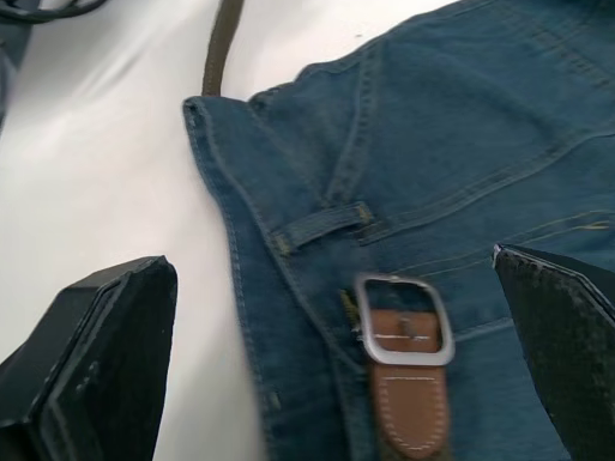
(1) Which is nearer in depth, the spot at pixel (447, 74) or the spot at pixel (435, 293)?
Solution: spot at pixel (435, 293)
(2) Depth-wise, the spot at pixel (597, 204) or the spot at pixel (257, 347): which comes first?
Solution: spot at pixel (257, 347)
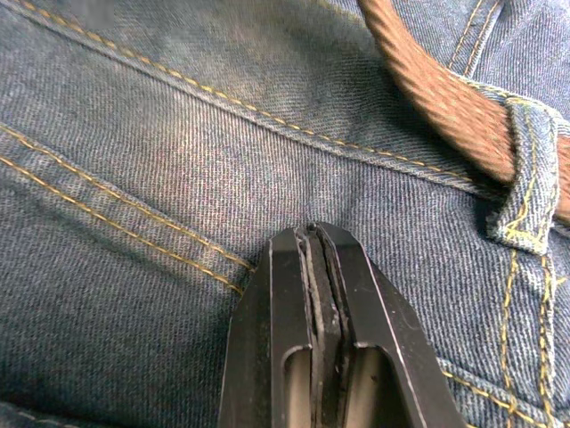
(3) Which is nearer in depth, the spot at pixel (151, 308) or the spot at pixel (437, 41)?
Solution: spot at pixel (151, 308)
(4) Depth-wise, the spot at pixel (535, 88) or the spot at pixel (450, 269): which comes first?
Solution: spot at pixel (450, 269)
